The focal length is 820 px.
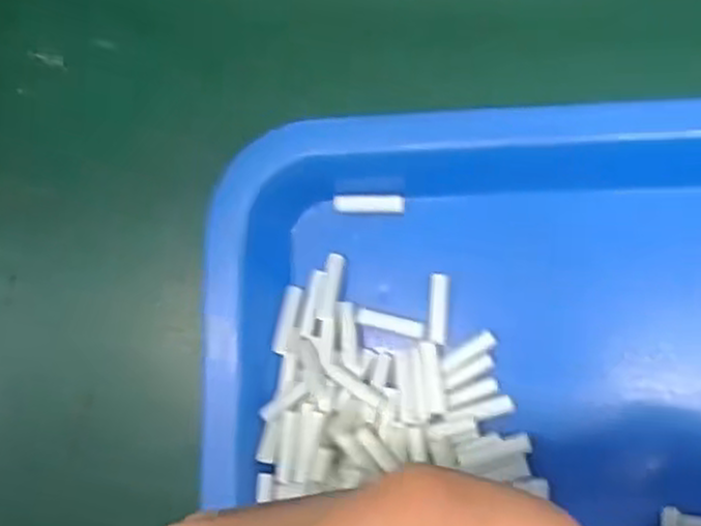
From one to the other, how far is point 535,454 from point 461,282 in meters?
0.059

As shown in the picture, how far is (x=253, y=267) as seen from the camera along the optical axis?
0.853 ft

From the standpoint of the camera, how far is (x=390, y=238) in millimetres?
271

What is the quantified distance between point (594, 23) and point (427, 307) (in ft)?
0.384

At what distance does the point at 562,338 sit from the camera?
259 millimetres

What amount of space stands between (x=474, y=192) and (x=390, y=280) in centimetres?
4.0

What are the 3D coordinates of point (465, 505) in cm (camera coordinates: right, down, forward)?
(1.7, 3.5, 11.8)

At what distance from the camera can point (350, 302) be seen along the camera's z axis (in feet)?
0.881

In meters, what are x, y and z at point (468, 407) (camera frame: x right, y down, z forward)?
(0.037, 0.045, 0.256)

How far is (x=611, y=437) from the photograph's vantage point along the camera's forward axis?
25.4 centimetres

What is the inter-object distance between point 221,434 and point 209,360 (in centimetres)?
2.3

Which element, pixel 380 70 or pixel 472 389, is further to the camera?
pixel 380 70

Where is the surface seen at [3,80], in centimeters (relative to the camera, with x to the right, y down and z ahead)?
(-12.7, -6.7, 30.6)

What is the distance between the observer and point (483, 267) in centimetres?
26.5

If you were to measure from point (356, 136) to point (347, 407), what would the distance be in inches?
3.43

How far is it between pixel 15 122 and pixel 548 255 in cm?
19.8

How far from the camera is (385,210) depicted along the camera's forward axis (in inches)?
10.68

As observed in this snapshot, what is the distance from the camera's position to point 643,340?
0.256 m

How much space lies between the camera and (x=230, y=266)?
0.835ft

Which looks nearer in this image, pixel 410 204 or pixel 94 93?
pixel 410 204

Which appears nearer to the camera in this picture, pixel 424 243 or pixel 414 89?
pixel 424 243
